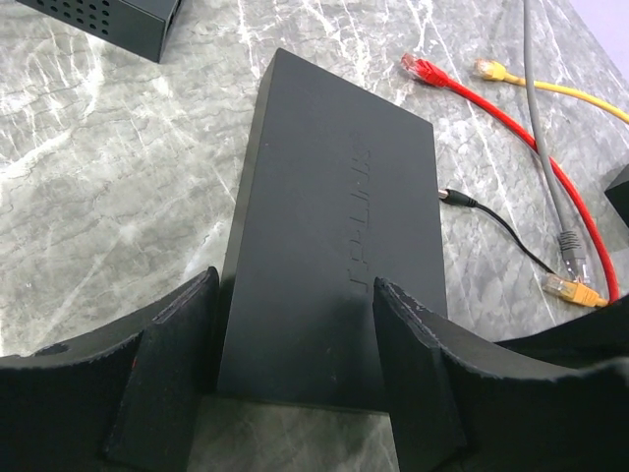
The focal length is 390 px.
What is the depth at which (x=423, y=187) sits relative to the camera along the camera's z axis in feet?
0.65

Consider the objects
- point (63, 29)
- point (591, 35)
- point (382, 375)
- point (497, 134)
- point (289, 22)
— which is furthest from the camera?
point (591, 35)

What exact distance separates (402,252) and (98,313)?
12.4cm

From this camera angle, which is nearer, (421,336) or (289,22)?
(421,336)

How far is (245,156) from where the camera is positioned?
174mm

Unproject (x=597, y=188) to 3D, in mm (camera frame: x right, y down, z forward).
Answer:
(266, -47, 357)

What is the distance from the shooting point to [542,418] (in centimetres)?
4.7

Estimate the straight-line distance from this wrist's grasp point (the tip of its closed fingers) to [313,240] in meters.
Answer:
0.02

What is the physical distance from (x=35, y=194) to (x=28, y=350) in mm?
55

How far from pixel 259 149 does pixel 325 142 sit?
0.113 ft

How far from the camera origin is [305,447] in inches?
5.81

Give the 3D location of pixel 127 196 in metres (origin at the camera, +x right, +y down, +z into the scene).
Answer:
(-0.074, -0.017, 0.152)

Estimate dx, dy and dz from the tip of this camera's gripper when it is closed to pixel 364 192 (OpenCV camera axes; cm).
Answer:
(2.9, -3.9, 2.7)

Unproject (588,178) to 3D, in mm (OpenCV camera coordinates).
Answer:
(258, -56, 357)

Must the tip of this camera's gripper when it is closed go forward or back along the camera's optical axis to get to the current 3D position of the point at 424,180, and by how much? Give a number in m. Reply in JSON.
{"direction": "forward", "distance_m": 0.053}

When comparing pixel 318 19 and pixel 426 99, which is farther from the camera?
pixel 426 99

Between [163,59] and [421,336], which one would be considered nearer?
[421,336]

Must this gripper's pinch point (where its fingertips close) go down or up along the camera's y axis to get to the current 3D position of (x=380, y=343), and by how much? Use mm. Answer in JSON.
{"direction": "down", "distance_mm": 20}

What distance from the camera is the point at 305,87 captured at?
0.608 feet

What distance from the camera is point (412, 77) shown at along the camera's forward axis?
279 mm

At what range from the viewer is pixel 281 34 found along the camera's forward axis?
0.754ft

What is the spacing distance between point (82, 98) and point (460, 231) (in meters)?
0.21

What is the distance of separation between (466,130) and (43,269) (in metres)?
0.28

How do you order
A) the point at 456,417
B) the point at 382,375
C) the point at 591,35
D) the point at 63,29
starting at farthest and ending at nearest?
the point at 591,35, the point at 63,29, the point at 382,375, the point at 456,417

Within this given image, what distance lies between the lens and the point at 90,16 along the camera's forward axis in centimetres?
16.2

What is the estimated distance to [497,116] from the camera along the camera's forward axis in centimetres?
31.4

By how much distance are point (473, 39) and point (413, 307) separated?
33.7 cm
